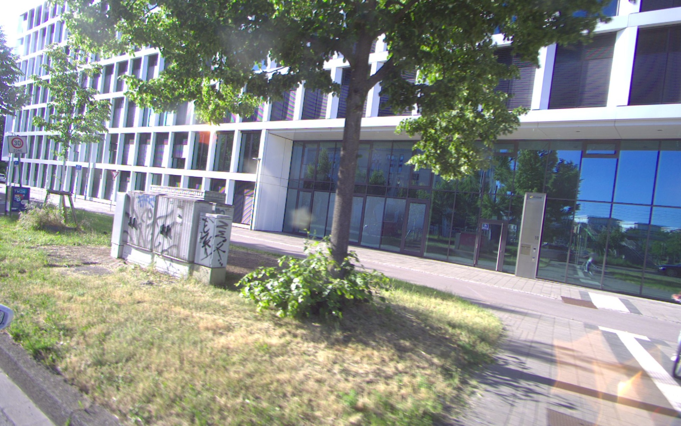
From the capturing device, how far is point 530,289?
12.8 m

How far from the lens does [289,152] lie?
972 inches

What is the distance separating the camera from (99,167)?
115ft

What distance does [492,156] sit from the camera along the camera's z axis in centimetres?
590

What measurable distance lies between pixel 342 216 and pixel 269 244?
12871mm

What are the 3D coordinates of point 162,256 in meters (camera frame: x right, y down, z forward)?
(-3.39, 0.61, 6.62)

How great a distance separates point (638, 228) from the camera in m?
14.7

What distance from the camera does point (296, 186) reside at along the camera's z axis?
85.5ft

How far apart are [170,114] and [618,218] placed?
1736 cm

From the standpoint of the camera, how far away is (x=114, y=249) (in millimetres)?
7513

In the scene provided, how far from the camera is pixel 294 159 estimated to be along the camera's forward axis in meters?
25.3

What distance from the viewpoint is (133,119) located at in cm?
3276

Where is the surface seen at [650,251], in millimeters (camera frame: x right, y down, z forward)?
(12657, 1160, 14358)

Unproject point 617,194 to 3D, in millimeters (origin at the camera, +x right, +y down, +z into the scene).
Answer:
(11808, -1183, 15004)

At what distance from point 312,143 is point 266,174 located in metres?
3.76

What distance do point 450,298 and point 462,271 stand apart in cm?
689

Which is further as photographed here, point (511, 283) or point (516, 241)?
point (516, 241)

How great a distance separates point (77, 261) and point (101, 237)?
12.5 ft

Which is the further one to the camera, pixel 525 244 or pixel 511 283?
pixel 525 244

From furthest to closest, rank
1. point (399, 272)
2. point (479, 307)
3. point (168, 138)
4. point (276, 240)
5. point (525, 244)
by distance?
1. point (168, 138)
2. point (276, 240)
3. point (525, 244)
4. point (399, 272)
5. point (479, 307)

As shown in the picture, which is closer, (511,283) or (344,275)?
(344,275)

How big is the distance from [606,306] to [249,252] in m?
12.4

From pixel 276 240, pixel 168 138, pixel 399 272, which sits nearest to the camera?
pixel 399 272
